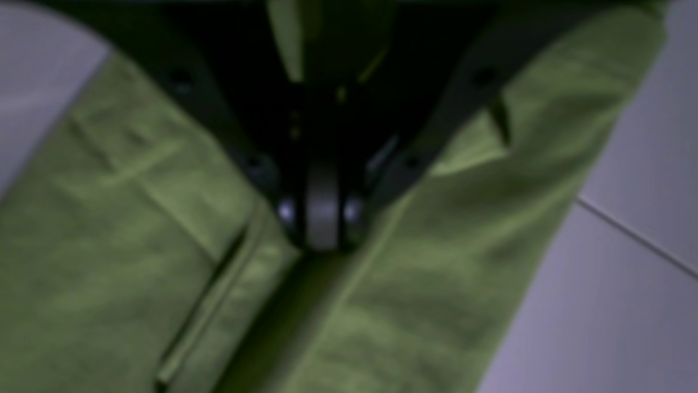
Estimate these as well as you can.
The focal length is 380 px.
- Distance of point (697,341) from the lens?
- Approximately 13.0 centimeters.
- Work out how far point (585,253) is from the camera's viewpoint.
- Approximately 13.0 centimeters.
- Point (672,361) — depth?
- Approximately 13.0 centimeters.
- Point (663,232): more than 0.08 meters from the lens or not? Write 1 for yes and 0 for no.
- 1
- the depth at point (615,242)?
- Approximately 13.0 centimeters.
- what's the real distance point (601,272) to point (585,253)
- Approximately 0.7 centimeters.
